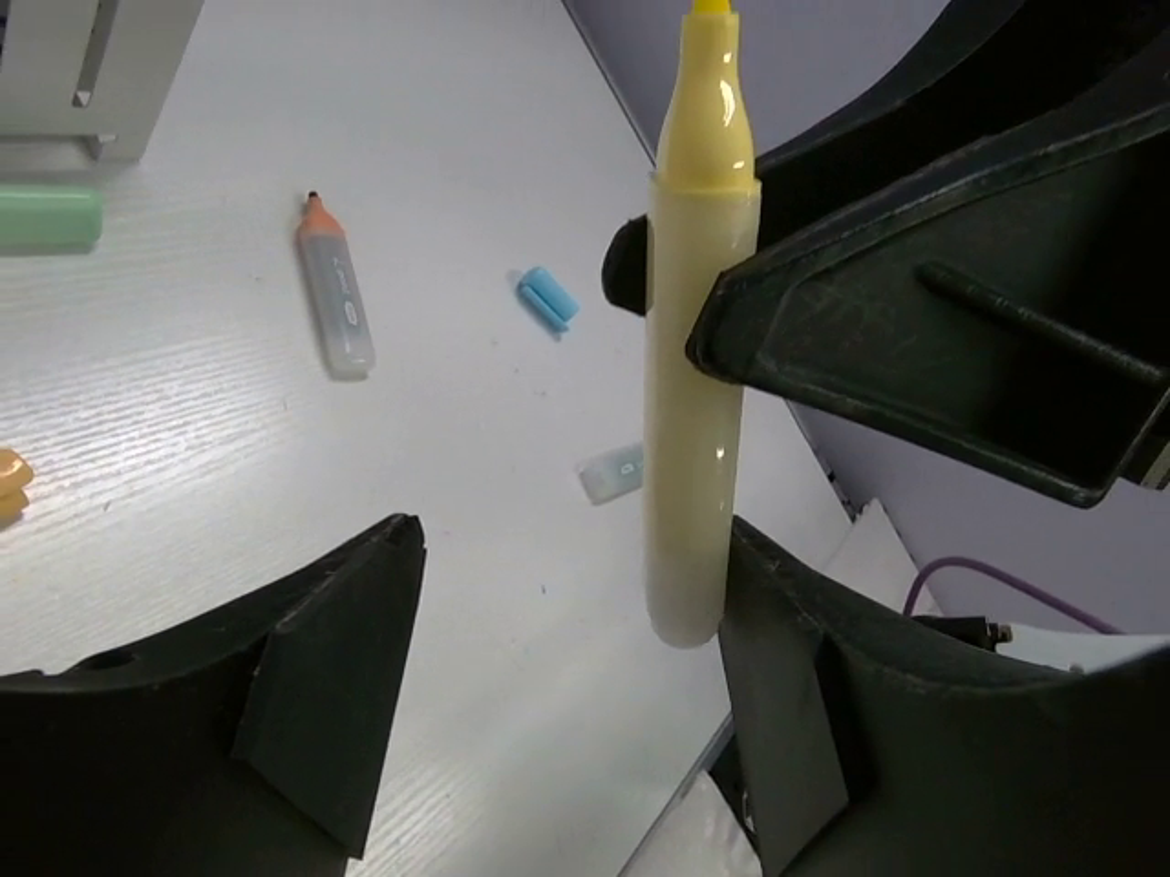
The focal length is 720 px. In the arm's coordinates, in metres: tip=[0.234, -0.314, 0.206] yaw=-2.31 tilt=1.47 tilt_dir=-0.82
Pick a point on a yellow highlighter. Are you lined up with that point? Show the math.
Yellow highlighter: pixel (697, 475)
Spot straight below the gripper: (562, 526)
Gap right in the image ≈ -0.009 m (as if seen from straight overhead; perspective puts the point's pixel right of the landing spot)
Gap up in the image ≈ -0.009 m (as if seen from straight overhead; perspective puts the point's pixel above the landing spot)
Image right, in the arm's axes = (cos(yaw), sin(yaw)) = (cos(-2.31), sin(-2.31)) = (-0.674, -0.739)
Image up, in the arm's axes = (-sin(yaw), cos(yaw)) = (0.739, -0.674)
Move = gap right · image right + gap up · image up = -0.009 · (-0.674, -0.739) + (-0.009) · (0.739, -0.674) = (-0.001, 0.013) m
Target = tip + move = (0.234, -0.314) + (-0.001, 0.013) = (0.233, -0.301) m
Distance to move = √((-0.001)² + 0.013²) = 0.013 m
Lined up (within 0.02 m)? 0.013 < 0.02, so yes
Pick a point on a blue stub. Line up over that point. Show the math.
Blue stub: pixel (545, 300)
Spot straight below the gripper: (562, 526)
Gap right in the image ≈ 0.123 m (as if seen from straight overhead; perspective puts the point's pixel left of the landing spot)
Gap up in the image ≈ 0.265 m
Image right, in the arm's axes = (cos(yaw), sin(yaw)) = (cos(-2.31), sin(-2.31)) = (-0.674, -0.739)
Image up, in the arm's axes = (-sin(yaw), cos(yaw)) = (0.739, -0.674)
Move = gap right · image right + gap up · image up = 0.123 · (-0.674, -0.739) + 0.265 · (0.739, -0.674) = (0.113, -0.270) m
Target = tip + move = (0.234, -0.314) + (0.113, -0.270) = (0.347, -0.584) m
Distance to move = √(0.113² + (-0.270)²) = 0.293 m
Lined up before the move (within 0.02 m)? 0.293 ≥ 0.02, so no
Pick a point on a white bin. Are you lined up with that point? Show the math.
White bin: pixel (83, 73)
Spot straight below the gripper: (562, 526)
Gap right in the image ≈ -0.128 m
Gap up in the image ≈ 0.196 m
Image right, in the arm's axes = (cos(yaw), sin(yaw)) = (cos(-2.31), sin(-2.31)) = (-0.674, -0.739)
Image up, in the arm's axes = (-sin(yaw), cos(yaw)) = (0.739, -0.674)
Move = gap right · image right + gap up · image up = -0.128 · (-0.674, -0.739) + 0.196 · (0.739, -0.674) = (0.231, -0.038) m
Target = tip + move = (0.234, -0.314) + (0.231, -0.038) = (0.465, -0.352) m
Distance to move = √(0.231² + (-0.038)²) = 0.234 m
Lined up (within 0.02 m)? 0.234 ≥ 0.02, so no
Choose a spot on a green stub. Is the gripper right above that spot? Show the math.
Green stub: pixel (46, 220)
Spot straight below the gripper: (562, 526)
Gap right in the image ≈ -0.121 m
Gap up in the image ≈ 0.156 m
Image right, in the arm's axes = (cos(yaw), sin(yaw)) = (cos(-2.31), sin(-2.31)) = (-0.674, -0.739)
Image up, in the arm's axes = (-sin(yaw), cos(yaw)) = (0.739, -0.674)
Move = gap right · image right + gap up · image up = -0.121 · (-0.674, -0.739) + 0.156 · (0.739, -0.674) = (0.197, -0.016) m
Target = tip + move = (0.234, -0.314) + (0.197, -0.016) = (0.431, -0.330) m
Distance to move = √(0.197² + (-0.016)²) = 0.198 m
Lined up (within 0.02 m)? 0.198 ≥ 0.02, so no
